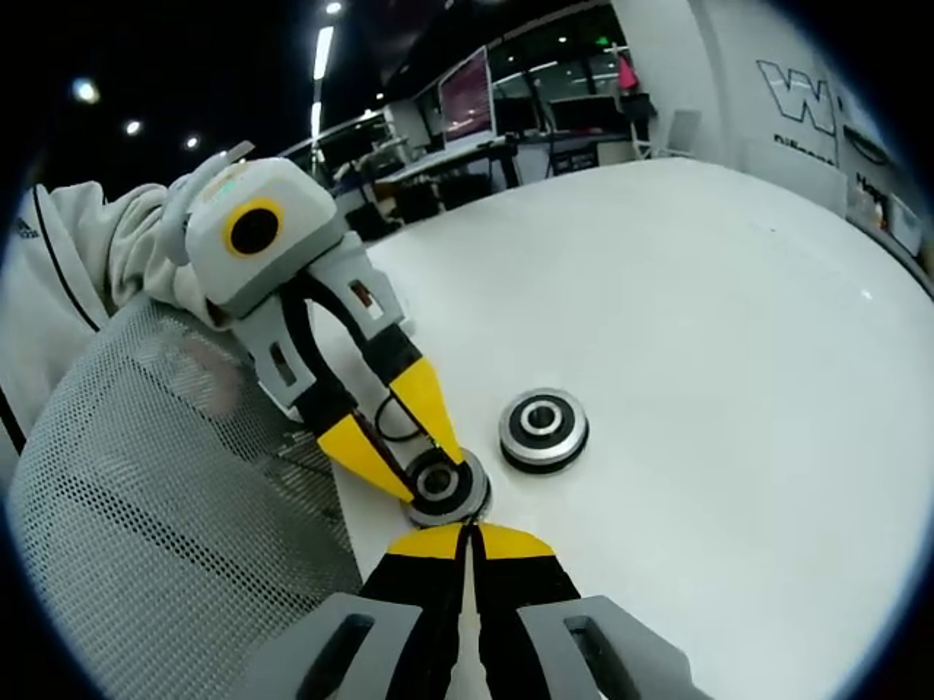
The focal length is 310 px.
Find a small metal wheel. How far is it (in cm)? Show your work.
Position in the image: (543, 426)
Edge pixels: (499, 430), (587, 430)
Size in pixels = 587 - 499 = 88 px
True size ≈ 4.1 cm
Distance = focal length * true size / size in pixels = 310 * 4.1 / 88 = 14.4 cm
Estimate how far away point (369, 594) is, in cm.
5.6
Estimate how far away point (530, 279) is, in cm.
27.1
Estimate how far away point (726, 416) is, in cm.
12.7
